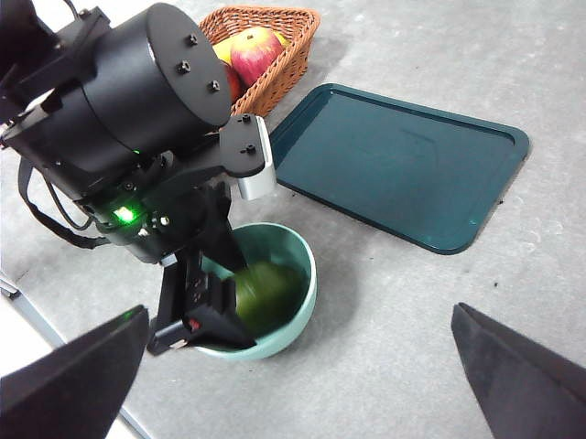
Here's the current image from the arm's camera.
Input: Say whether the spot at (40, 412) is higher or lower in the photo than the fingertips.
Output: The spot at (40, 412) is lower in the photo.
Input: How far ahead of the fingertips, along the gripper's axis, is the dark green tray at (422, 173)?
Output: About 0.302 meters.
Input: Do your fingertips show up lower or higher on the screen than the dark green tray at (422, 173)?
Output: In the picture, the fingertips appear lower than the dark green tray at (422, 173).
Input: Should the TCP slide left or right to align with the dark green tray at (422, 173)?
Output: My answer: right.
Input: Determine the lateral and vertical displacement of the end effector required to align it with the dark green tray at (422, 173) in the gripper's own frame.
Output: It's 0.123 meters to the right and 0.037 meters down.
